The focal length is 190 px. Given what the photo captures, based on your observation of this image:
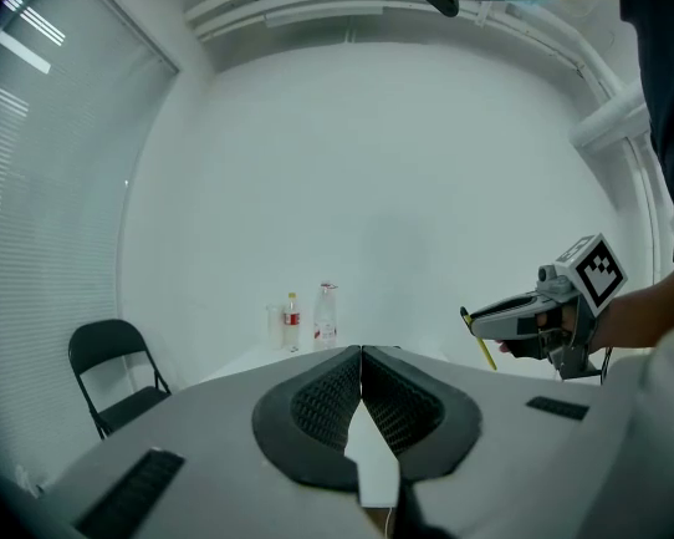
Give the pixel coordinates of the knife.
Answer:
[481,339]

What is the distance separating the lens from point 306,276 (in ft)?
2.682

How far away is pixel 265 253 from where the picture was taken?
0.850 metres

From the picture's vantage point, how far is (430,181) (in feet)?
2.376

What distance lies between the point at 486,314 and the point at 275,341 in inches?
31.04

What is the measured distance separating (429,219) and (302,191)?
0.588 meters

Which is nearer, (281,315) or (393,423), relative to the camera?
(393,423)

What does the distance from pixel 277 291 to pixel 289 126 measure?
86.7cm

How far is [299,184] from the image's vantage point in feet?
2.717

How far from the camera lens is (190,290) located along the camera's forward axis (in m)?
0.923

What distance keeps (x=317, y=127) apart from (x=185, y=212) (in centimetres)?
90.1

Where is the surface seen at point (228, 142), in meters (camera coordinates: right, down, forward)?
(-0.673, -0.739, 0.914)

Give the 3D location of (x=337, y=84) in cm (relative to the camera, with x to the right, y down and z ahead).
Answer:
(-2.8, -107.9, 80.6)

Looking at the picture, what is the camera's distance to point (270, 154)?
86.0 cm

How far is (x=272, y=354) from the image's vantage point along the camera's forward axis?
0.737m

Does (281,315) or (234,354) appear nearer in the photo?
(281,315)

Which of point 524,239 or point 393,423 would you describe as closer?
point 393,423

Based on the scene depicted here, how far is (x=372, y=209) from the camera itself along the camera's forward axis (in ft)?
2.528
